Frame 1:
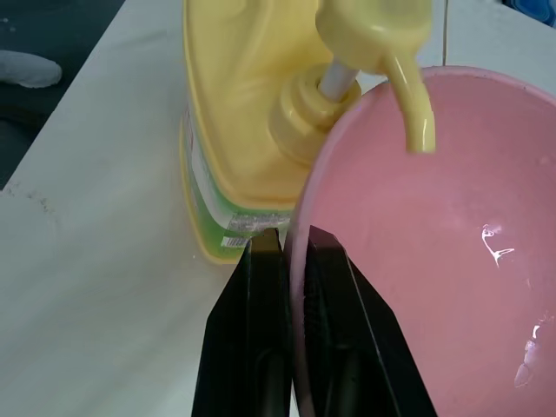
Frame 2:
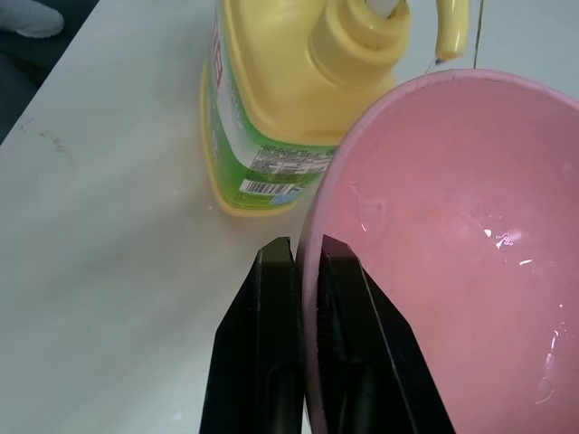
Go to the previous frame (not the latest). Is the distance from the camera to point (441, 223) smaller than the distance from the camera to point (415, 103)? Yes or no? No.
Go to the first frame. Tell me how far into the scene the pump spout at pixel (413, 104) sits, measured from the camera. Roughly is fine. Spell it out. Eight centimetres.
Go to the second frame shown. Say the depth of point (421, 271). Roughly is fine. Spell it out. Fourteen centimetres.
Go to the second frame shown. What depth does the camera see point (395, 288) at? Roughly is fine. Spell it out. Fourteen centimetres.
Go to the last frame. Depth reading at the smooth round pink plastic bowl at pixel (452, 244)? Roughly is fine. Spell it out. Fourteen centimetres.
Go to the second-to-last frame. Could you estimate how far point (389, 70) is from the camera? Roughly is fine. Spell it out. Eight centimetres.
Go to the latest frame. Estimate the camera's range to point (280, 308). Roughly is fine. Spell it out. Six centimetres.
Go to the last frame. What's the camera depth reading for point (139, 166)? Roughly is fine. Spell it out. Twenty-five centimetres.
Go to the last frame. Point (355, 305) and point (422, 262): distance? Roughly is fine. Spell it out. Eight centimetres.
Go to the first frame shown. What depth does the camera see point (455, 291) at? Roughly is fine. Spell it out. Thirteen centimetres.
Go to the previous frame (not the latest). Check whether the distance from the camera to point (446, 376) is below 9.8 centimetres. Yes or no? No.
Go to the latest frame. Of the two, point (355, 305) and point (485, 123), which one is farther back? Point (485, 123).
